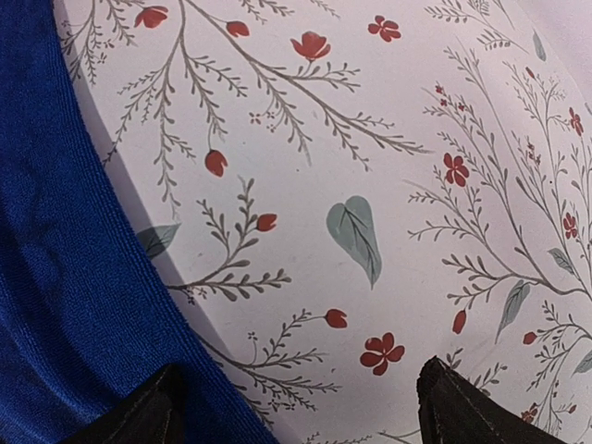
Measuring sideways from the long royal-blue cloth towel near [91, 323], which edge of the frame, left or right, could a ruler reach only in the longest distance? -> Right.
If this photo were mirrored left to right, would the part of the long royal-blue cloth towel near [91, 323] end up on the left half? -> No.
